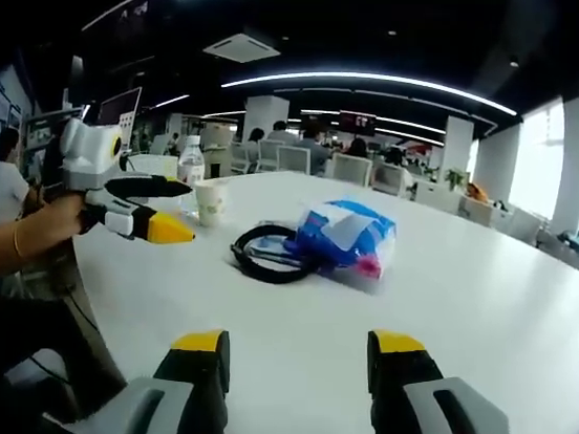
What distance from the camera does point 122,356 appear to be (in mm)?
119

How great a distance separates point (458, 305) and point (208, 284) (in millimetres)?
330

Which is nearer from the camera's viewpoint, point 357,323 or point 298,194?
point 357,323

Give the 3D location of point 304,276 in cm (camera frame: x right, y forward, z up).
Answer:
(1.9, 27.4, -7.5)

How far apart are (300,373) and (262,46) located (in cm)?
425.5

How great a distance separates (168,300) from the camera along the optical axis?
0.20m

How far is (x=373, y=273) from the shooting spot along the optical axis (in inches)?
10.37

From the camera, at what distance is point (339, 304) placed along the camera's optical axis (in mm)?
227

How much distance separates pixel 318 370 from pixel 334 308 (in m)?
0.08

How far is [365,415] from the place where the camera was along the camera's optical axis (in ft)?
0.33

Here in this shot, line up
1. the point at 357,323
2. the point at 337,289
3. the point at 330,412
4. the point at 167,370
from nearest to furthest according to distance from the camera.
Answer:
the point at 167,370 → the point at 330,412 → the point at 357,323 → the point at 337,289

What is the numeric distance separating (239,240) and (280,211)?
22.0 centimetres

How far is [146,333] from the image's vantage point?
0.497 feet

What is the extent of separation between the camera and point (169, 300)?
20.2 cm

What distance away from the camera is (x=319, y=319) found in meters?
0.20

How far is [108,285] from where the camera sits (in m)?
0.20

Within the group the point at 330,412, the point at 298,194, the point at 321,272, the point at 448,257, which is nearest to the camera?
the point at 330,412

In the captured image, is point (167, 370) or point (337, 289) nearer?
point (167, 370)

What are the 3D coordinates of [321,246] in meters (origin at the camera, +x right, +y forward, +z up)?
(0.045, 0.304, -0.041)

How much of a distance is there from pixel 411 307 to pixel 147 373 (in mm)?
282

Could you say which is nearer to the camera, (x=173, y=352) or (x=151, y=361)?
(x=173, y=352)

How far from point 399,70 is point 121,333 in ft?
15.30

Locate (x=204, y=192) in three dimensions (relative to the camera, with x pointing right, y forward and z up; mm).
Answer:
(-162, 397, 49)
